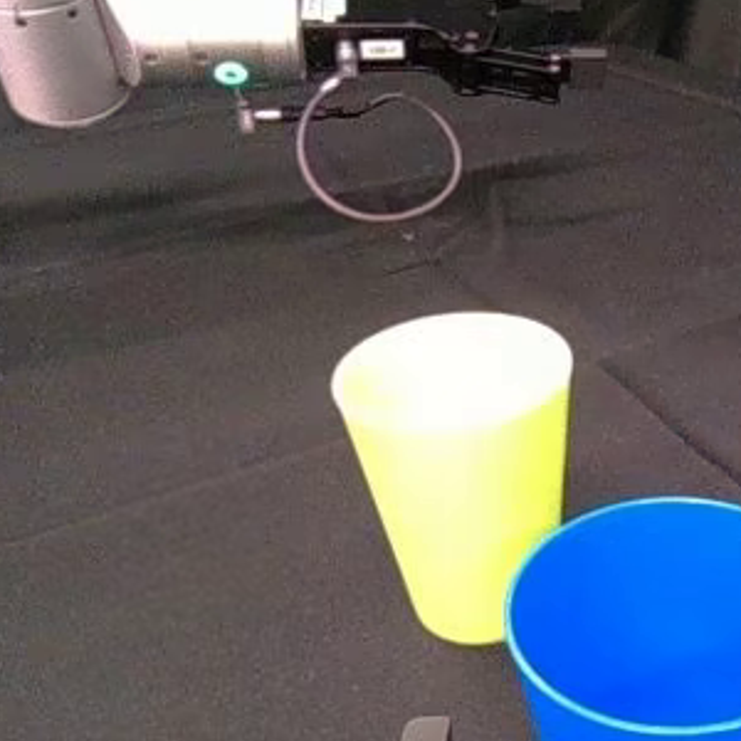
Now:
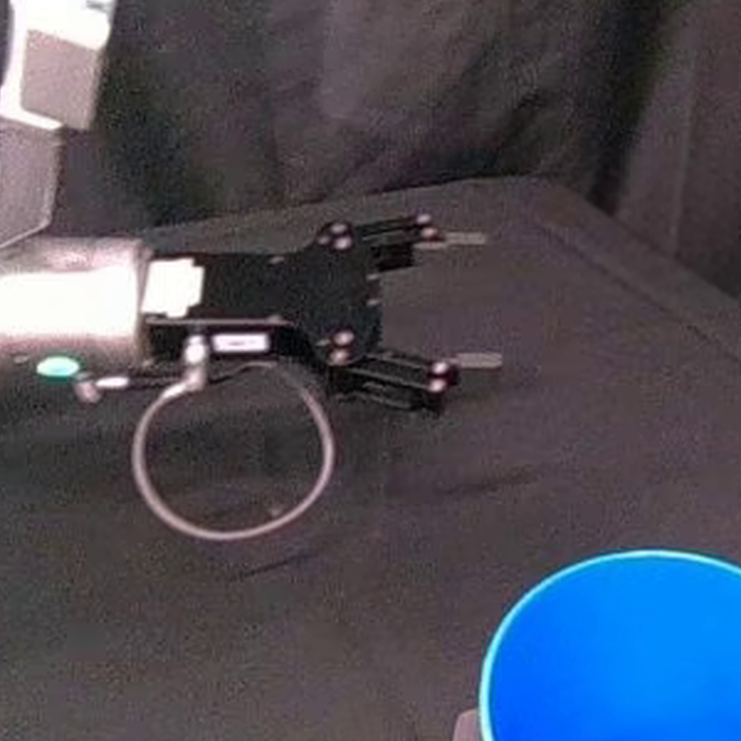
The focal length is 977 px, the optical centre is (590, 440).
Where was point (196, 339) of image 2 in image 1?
[345, 44]
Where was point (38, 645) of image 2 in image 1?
[219, 320]
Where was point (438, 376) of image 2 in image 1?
[553, 62]
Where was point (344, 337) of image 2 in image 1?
[471, 34]
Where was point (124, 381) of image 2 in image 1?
[279, 113]
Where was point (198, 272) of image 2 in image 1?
out of view
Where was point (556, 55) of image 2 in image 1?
out of view
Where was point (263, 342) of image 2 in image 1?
[400, 48]
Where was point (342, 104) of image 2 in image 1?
out of view
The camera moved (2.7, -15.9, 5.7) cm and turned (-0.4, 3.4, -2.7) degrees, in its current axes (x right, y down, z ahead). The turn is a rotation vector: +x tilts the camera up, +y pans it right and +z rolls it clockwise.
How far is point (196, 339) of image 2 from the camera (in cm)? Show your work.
Same point in image 1: (345, 44)
Lens distortion: small
With the camera's turn undone = (345, 44) rotated by (0.4, -3.4, 2.7) degrees = (301, 17)
Shift in y = 17 - 339 = -322 px
Pixels from centre = 17 - 440 = -423 px
Depth = (focal length × move down - pixels from centre × move ahead) / shift = (977 × (-15.9) - (-423) × 5.7) / (-322) = (-15534.3 - (-2411.1)) / (-322) = -13123.2 / (-322) = 40.8 cm
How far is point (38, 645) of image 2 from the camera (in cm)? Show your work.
Same point in image 1: (219, 320)
Lens distortion: small
With the camera's turn undone = (219, 320) rotated by (0.4, -3.4, 2.7) degrees = (157, 291)
Shift in y = 291 - 645 = -354 px
Pixels from centre = 291 - 440 = -149 px
Depth = (focal length × move down - pixels from centre × move ahead) / shift = (977 × (-15.9) - (-149) × 5.7) / (-354) = (-15534.3 - (-849.3)) / (-354) = -14685 / (-354) = 41.5 cm
